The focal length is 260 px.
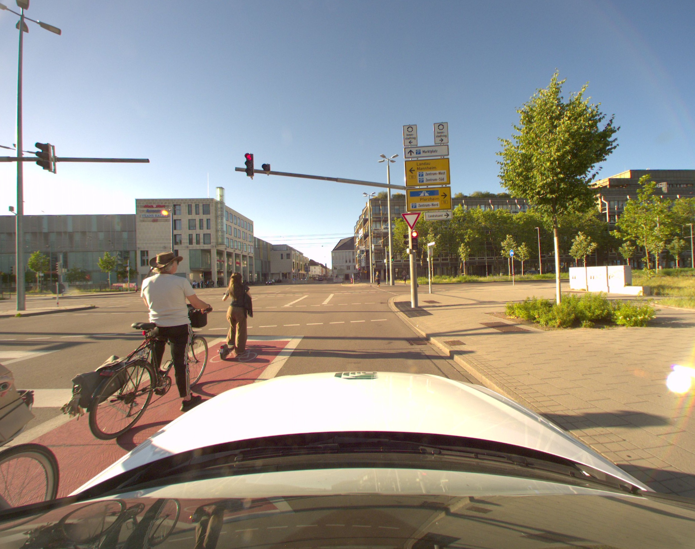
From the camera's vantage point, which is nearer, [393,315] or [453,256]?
[393,315]

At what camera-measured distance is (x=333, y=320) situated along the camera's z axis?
8.52m

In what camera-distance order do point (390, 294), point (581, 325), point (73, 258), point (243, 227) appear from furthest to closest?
1. point (243, 227)
2. point (73, 258)
3. point (390, 294)
4. point (581, 325)

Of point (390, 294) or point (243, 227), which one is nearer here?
point (390, 294)

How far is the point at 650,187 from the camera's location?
57.3ft

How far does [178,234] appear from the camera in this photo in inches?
2415

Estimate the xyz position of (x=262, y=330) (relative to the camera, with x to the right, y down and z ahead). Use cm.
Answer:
(-249, 158, 724)

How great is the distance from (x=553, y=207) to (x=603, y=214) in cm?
8890

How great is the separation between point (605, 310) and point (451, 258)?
6533 centimetres

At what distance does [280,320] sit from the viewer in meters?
8.82

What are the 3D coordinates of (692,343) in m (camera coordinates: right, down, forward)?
(5.77, 1.18, 4.41)

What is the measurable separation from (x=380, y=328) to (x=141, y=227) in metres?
73.6

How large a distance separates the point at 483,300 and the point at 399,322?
649cm

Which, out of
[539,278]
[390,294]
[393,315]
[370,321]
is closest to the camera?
[370,321]

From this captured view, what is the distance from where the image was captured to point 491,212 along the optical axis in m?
62.8

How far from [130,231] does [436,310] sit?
246 ft

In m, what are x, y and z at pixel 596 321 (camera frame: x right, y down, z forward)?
(6.01, 1.18, 6.41)

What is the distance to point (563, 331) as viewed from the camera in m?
5.69

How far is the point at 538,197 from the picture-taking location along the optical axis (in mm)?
7197

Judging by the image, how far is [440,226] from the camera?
60.0 metres

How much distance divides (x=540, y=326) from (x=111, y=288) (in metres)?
53.1

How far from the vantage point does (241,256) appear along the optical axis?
77600 millimetres

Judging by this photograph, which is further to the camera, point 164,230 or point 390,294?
point 164,230
